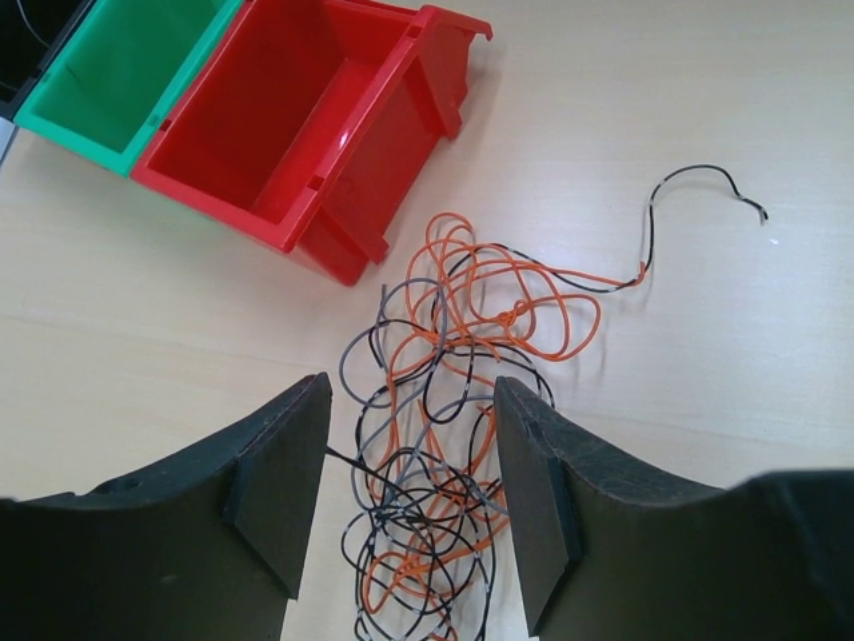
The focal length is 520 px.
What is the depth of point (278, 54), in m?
0.316
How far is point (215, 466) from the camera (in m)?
0.082
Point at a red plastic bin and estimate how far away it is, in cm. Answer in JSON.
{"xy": [310, 123], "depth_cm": 35.0}
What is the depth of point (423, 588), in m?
0.243
